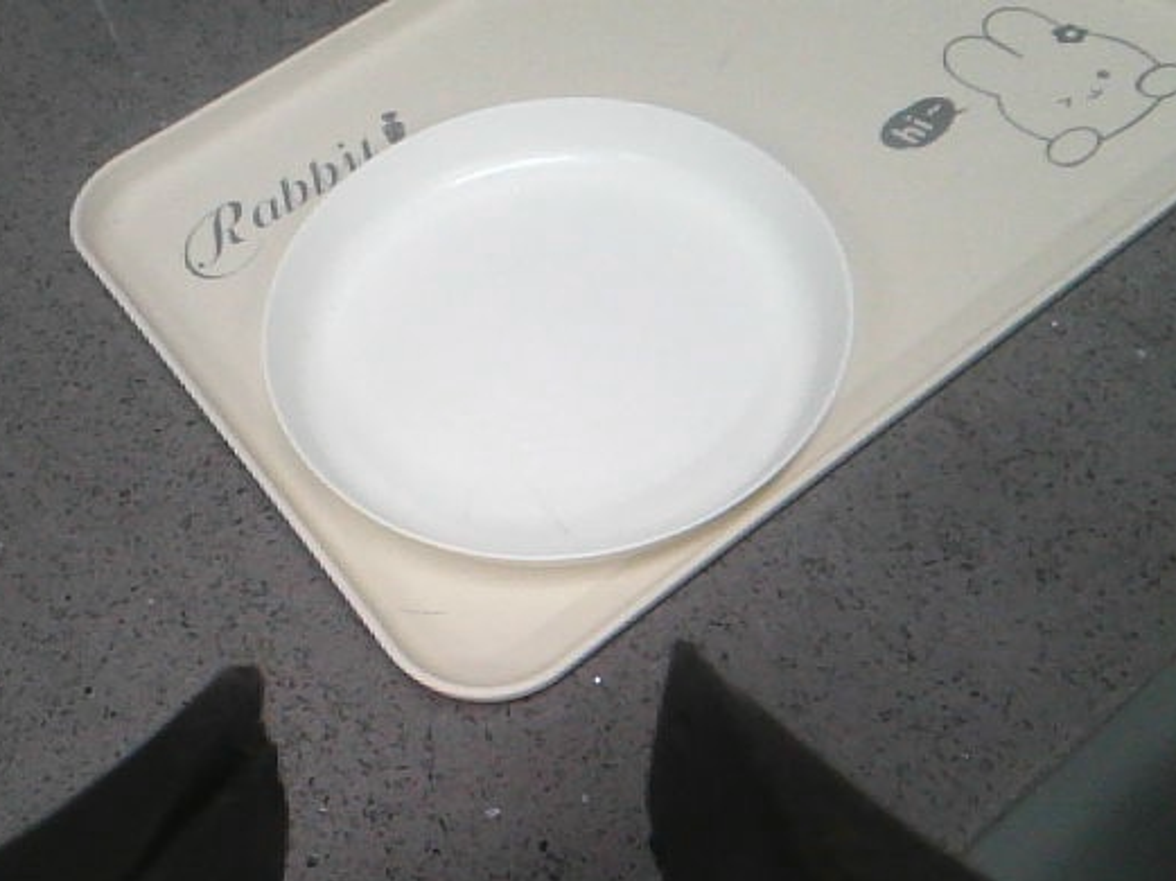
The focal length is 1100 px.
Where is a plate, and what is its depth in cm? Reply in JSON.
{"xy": [560, 326], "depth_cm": 36.1}
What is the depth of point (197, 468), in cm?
35.6
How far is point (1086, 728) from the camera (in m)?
0.277
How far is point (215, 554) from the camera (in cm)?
33.8
